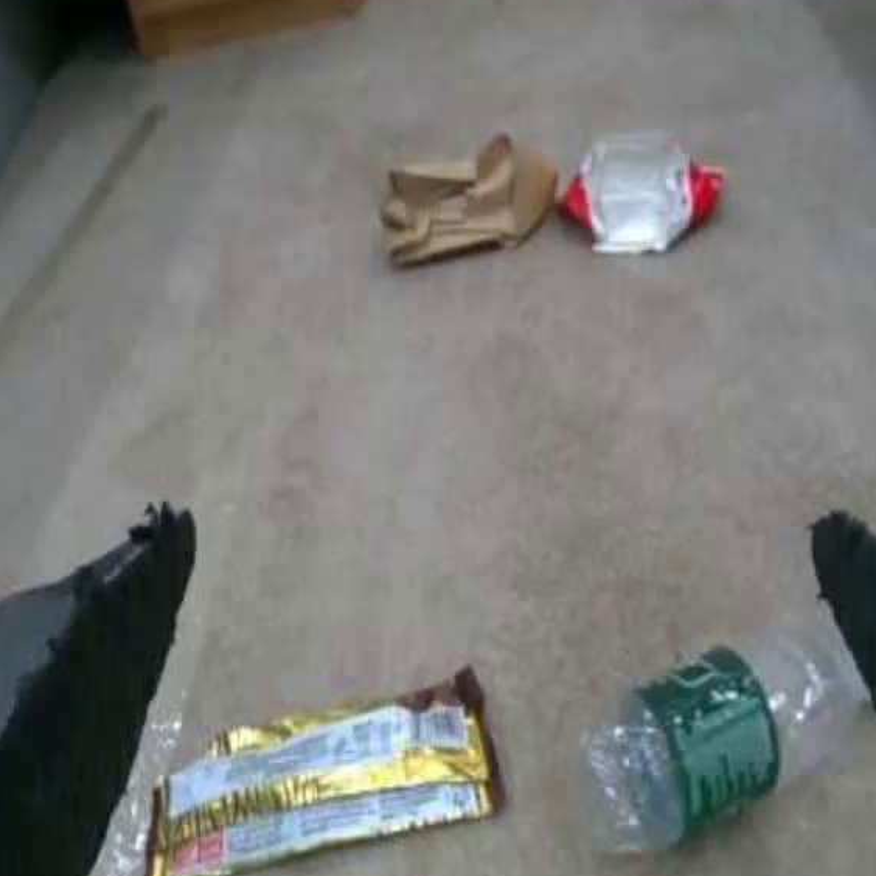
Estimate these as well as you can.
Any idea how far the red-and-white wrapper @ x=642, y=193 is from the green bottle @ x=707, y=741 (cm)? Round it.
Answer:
About 48 cm
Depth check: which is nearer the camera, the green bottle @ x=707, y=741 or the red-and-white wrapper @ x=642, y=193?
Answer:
The green bottle
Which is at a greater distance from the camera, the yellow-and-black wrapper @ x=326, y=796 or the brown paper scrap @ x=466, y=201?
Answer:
The brown paper scrap
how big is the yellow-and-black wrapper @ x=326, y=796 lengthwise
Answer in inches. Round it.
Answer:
About 8 in
